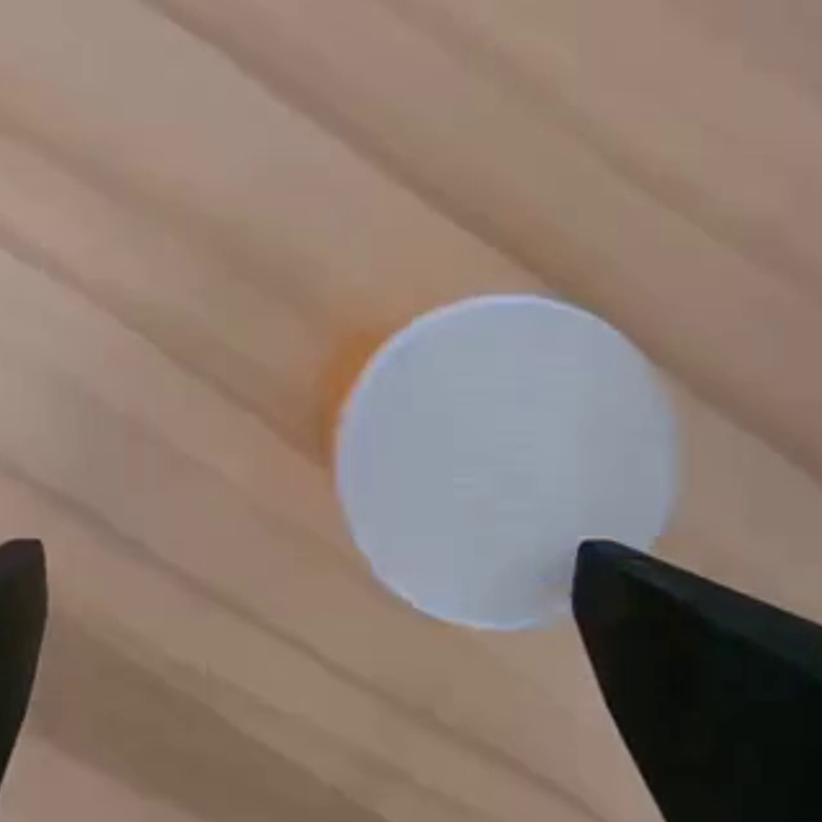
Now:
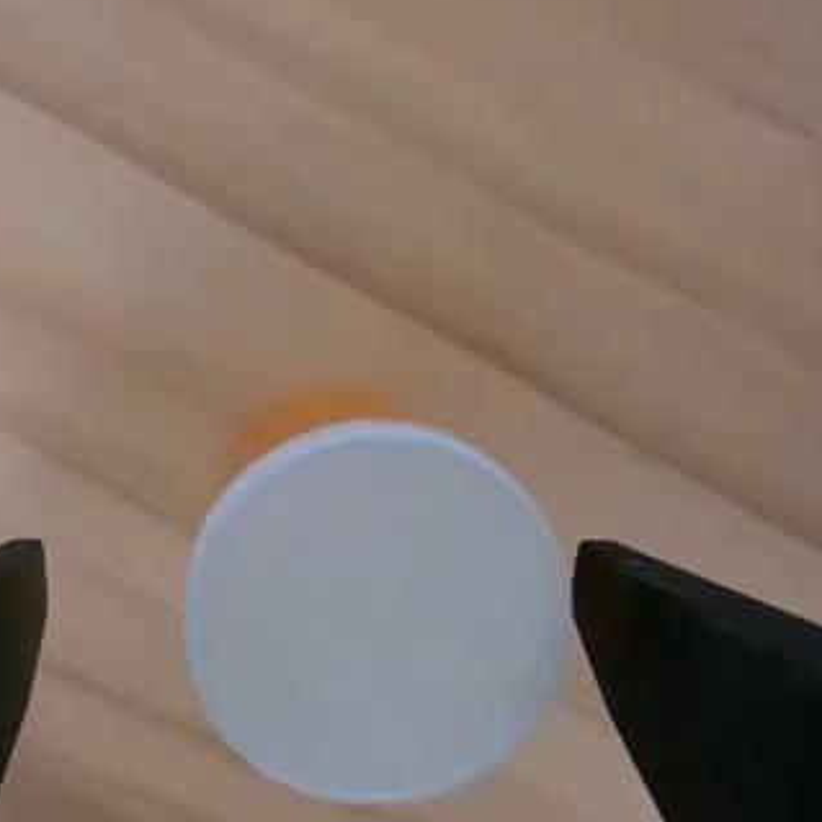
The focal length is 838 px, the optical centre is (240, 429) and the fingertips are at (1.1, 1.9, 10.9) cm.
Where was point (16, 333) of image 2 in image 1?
[135, 228]
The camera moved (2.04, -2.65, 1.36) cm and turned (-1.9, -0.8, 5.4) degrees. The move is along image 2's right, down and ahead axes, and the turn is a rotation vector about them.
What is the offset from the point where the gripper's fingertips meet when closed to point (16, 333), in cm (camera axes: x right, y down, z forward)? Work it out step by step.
Same point in image 1: (135, 228)
Lens distortion: small
With the camera's turn undone = (135, 228) rotated by (1.9, 0.8, -5.4) degrees = (126, 209)
Disparity in y = 209 - 333 = -124 px
Pixels from centre = 209 - 429 = -220 px
Depth = (focal length * move down - pixels from centre * move ahead) / disparity = (838 * (-2.65) - (-220) * 1.36) / (-124) = (-2220.7 - (-299.2)) / (-124) = -1921.5 / (-124) = 15.5 cm
Right of the camera = (x - centre x) * depth / focal length = (16 - 240) * 15.5 / 838 = -4.1 cm
Down from the camera = (y - centre y) * depth / focal length = (333 - 429) * 15.5 / 838 = -1.8 cm
Offset = (right, down, depth) - fingertips = (-4.1, -1.8, 15.5) - (1.1, 1.9, 10.9) = (-5.2, -3.7, 4.6) cm
Is that point where the fingertips would close? no
